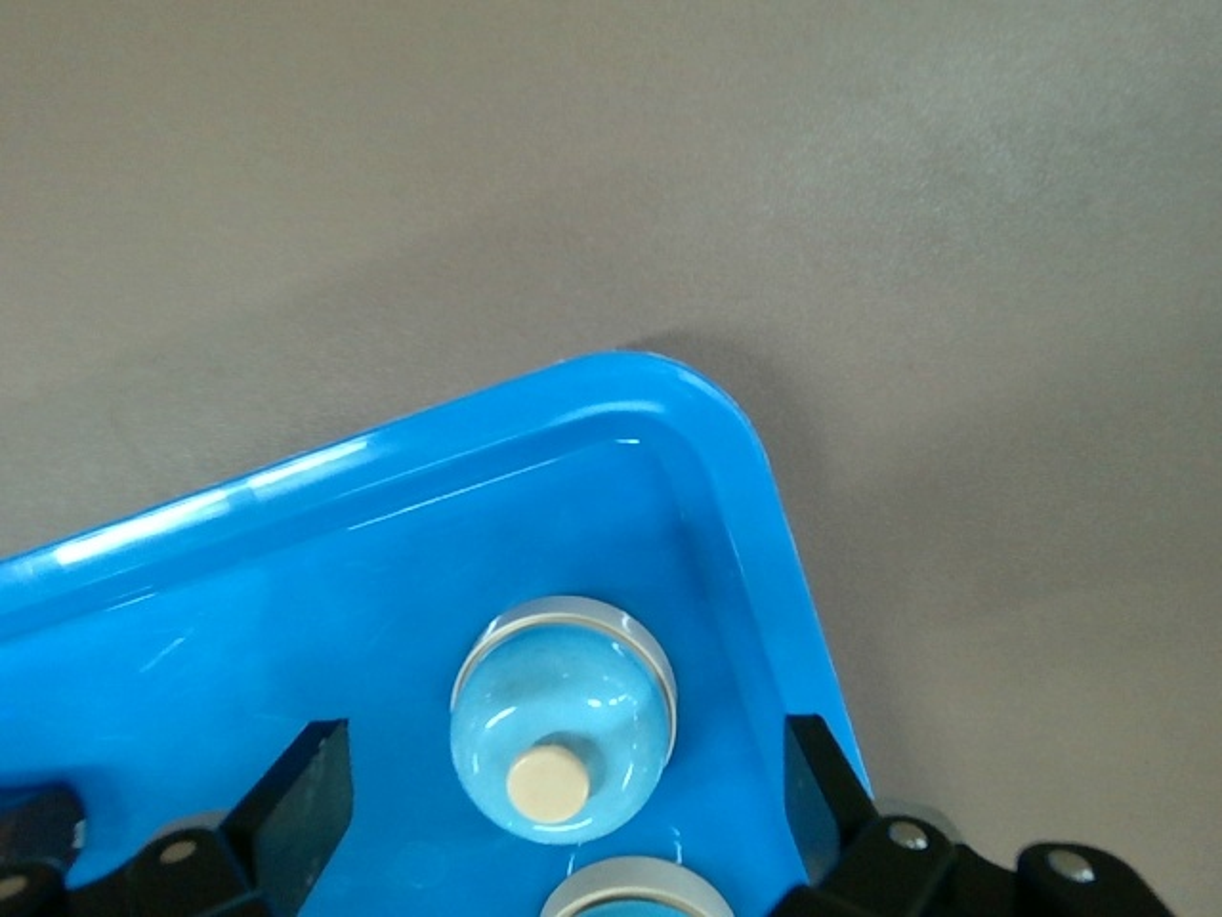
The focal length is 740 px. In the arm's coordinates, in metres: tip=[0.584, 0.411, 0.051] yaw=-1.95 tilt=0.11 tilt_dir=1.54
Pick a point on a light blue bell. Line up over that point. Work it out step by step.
Light blue bell: at (566, 719)
Going straight down, the gripper lands at: (578, 691)
Gap right in the image ~ -0.003 m
Gap up in the image ~ -0.006 m
Image right, in the arm's axes = (cos(yaw), sin(yaw)) = (cos(-1.95), sin(-1.95)) = (-0.370, -0.929)
Image up, in the arm's axes = (-sin(yaw), cos(yaw)) = (0.929, -0.370)
Move = gap right * image right + gap up * image up = -0.003 * (-0.370, -0.929) + (-0.006) * (0.929, -0.370) = (-0.004, 0.005) m
Target = tip + move = (0.584, 0.411) + (-0.004, 0.005) = (0.580, 0.416) m
Distance to move = sqrt((-0.004)**2 + 0.005**2) = 0.006 m
Lined up to begin with (within 0.02 m)? 0.006 < 0.02, so yes
